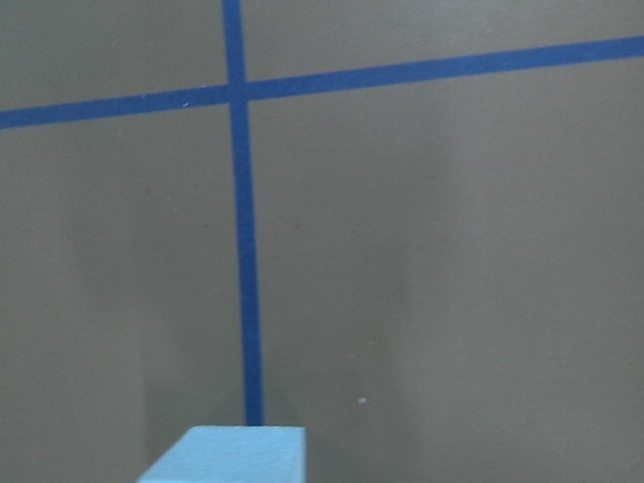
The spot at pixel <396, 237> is 0.0 cm above the work surface.
